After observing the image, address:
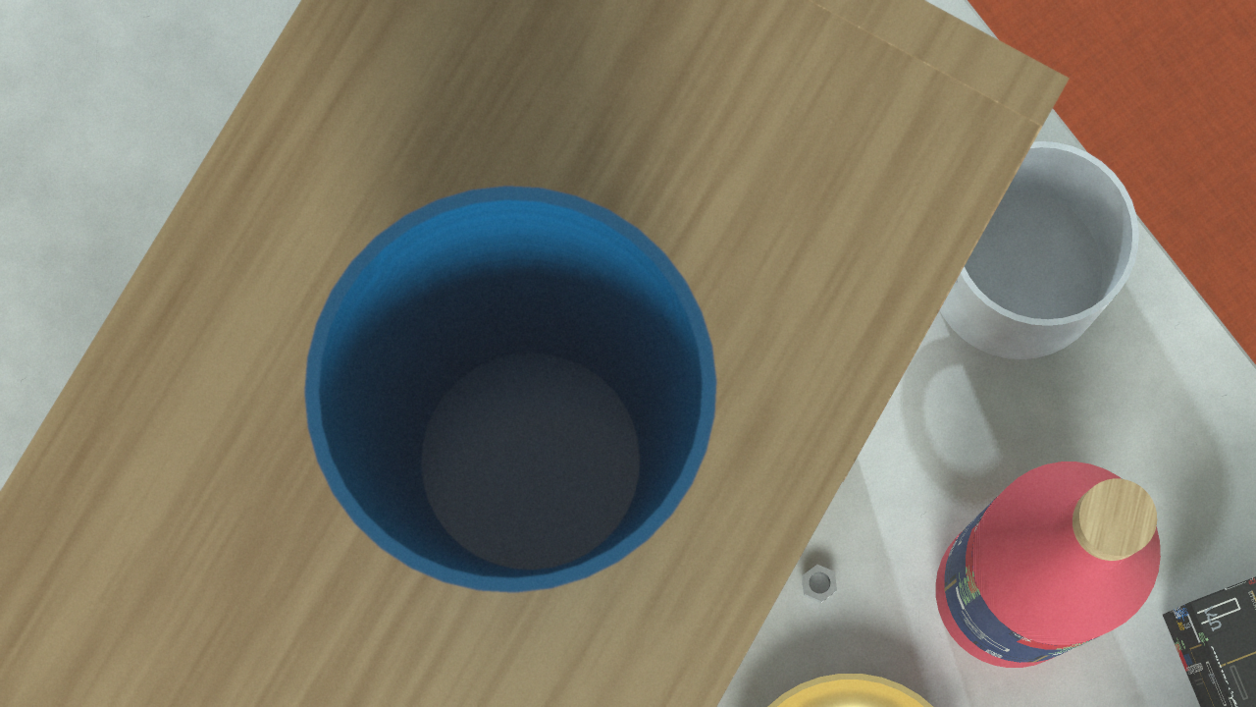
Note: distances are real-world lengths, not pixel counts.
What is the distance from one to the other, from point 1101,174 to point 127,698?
2.431 feet

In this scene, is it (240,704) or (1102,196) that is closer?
(240,704)

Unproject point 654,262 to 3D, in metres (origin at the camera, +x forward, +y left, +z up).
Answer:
(0.571, -0.005, 0.019)

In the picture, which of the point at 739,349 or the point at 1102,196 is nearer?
the point at 739,349

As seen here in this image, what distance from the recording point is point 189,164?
1389mm

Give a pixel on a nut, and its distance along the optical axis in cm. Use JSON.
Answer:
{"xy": [830, 578], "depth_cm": 134.2}

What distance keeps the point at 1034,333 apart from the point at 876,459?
0.363ft

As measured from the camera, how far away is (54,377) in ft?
4.49

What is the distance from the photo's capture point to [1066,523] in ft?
3.56

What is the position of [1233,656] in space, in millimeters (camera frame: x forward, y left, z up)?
(1272, -282, -141)

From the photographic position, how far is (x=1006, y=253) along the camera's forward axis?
4.511 ft

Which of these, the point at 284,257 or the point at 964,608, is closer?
the point at 284,257

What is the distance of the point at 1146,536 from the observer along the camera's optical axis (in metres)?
1.05

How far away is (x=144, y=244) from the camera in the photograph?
138.1cm

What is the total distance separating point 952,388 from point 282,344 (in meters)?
0.73

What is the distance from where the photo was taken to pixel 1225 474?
1.36 metres

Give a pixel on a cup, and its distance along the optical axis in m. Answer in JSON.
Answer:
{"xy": [510, 389], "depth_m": 0.677}

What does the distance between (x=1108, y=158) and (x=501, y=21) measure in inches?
65.90

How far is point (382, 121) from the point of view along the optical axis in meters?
0.69
